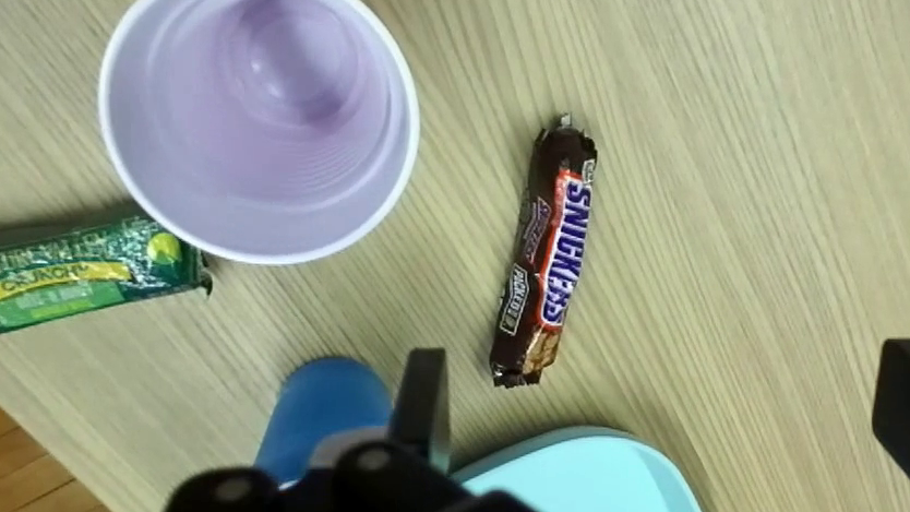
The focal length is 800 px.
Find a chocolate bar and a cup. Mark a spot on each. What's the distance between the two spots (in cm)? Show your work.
Chocolate bar: pixel (547, 263), depth ~ 37.4 cm
Cup: pixel (256, 83), depth ~ 34.0 cm
Difference across the image ~ 14.6 cm
Depth difference = 37.4 - 34.0 = 3.4 cm
Total distance = sqrt(difference across the image**2 + depth difference**2) = sqrt(14.6**2 + 3.4**2) = 15.0 cm
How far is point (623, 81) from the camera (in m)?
0.372
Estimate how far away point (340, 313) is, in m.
0.400
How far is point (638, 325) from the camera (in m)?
0.430
